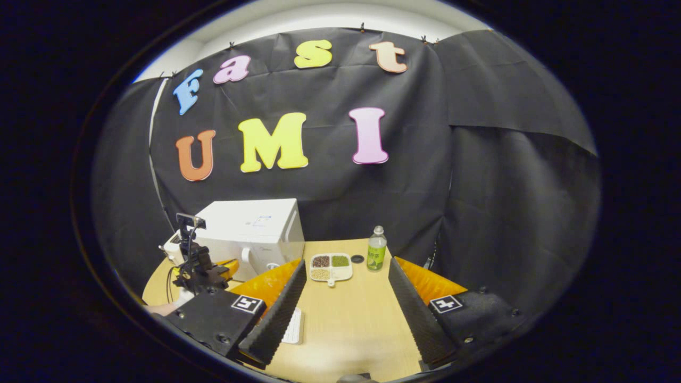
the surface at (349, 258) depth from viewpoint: 65.4 cm
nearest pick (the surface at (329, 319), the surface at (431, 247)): The surface at (329, 319)
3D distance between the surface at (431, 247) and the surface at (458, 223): 32.7 cm
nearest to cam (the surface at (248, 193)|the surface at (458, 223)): The surface at (458, 223)
